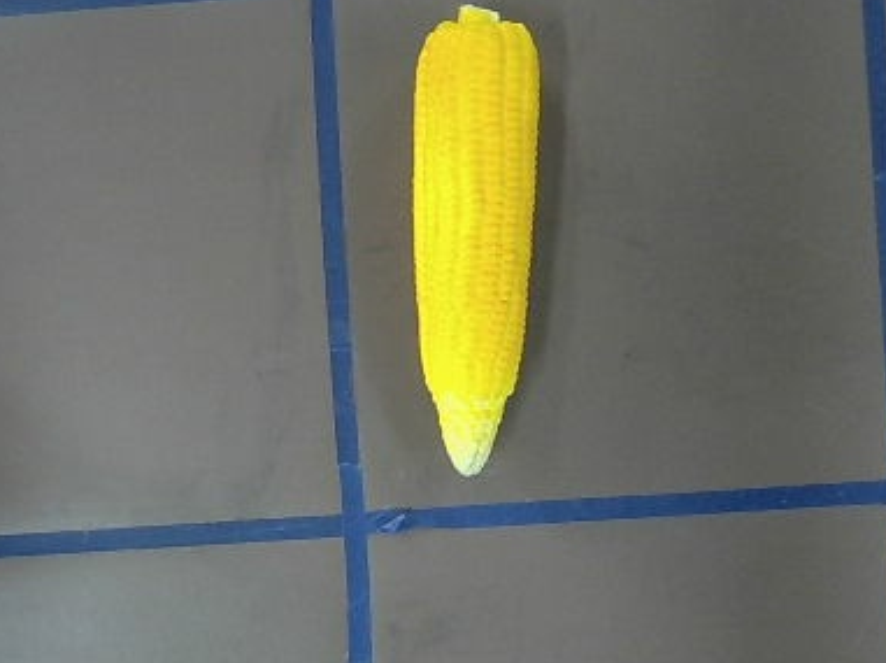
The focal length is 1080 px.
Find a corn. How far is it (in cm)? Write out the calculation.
Location: (477, 59)
Endpoints: (476, 8), (476, 473)
Apparent span = 473 − 8 = 465 px
Physical span ≈ 18.6 cm
Distance from the camera = focal length × physical span / apparent span = 1080 × 18.6 / 465 = 43.2 cm
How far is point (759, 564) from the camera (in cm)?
46.2
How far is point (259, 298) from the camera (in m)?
0.47
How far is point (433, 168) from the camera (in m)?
0.42
